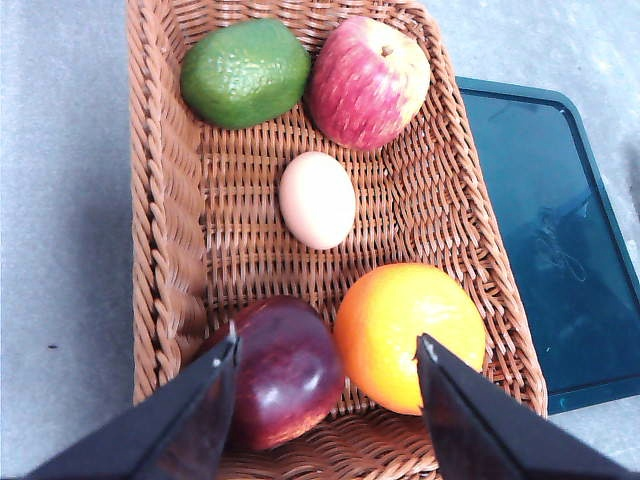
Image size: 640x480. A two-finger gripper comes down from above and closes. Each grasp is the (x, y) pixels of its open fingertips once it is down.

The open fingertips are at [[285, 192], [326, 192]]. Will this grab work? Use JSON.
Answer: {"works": false, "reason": "too_narrow"}

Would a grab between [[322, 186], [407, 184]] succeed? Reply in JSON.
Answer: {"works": false, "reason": "finger_hits_object"}

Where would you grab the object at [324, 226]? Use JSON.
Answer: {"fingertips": [[255, 189], [360, 216]]}

